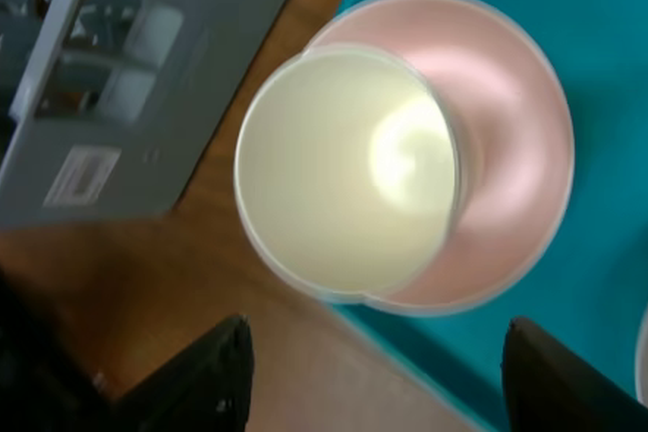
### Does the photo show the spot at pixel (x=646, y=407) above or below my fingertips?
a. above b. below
b. below

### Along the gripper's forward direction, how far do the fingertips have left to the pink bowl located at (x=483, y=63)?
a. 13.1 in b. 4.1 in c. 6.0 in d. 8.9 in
b. 4.1 in

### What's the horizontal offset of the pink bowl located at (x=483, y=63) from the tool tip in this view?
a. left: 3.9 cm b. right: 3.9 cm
b. right: 3.9 cm

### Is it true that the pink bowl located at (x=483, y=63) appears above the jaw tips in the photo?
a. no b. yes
b. yes

